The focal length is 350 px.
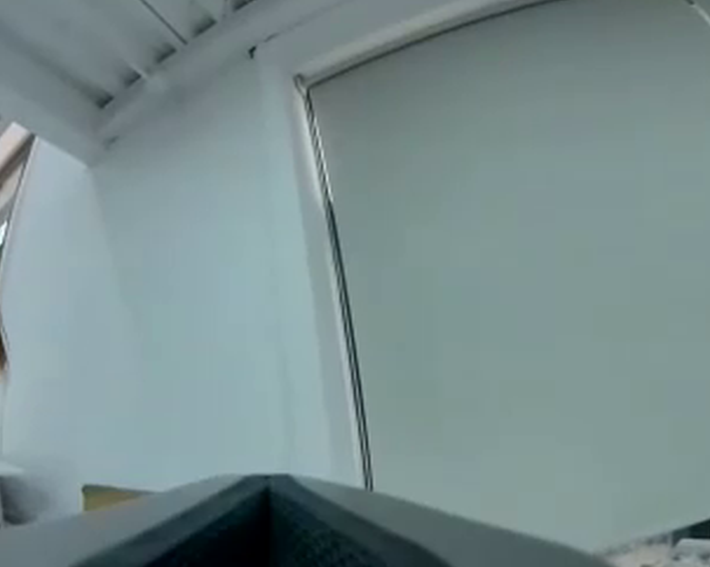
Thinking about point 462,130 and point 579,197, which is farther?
point 462,130

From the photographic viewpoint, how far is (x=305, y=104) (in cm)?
138.7

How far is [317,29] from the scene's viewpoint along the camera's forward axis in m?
1.289

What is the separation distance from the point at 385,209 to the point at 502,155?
398 millimetres

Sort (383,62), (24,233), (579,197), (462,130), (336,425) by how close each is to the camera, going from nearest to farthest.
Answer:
(336,425) → (579,197) → (462,130) → (383,62) → (24,233)

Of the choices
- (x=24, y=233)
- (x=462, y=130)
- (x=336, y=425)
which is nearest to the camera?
(x=336, y=425)

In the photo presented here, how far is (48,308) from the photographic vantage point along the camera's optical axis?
4.395ft

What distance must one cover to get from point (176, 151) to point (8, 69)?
942mm

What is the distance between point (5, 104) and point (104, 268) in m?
0.960

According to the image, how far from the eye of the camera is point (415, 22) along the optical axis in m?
1.250

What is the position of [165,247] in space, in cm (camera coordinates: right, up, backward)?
(-67.7, 14.2, -115.4)

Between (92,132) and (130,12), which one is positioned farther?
(92,132)

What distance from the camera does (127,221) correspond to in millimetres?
1282

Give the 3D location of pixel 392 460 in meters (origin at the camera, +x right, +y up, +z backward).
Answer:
(0.117, -0.477, -0.917)

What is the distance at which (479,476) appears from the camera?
84.3 centimetres

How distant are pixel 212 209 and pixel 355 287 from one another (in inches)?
21.70

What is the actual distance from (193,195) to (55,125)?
96.9cm

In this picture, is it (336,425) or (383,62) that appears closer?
(336,425)

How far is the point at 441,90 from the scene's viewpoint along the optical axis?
1.210 meters

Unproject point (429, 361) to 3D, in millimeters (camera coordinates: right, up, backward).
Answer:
(208, -211, -972)

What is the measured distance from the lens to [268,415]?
0.850 meters

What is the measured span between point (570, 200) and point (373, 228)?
0.583m

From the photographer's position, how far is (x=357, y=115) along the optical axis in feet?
4.246
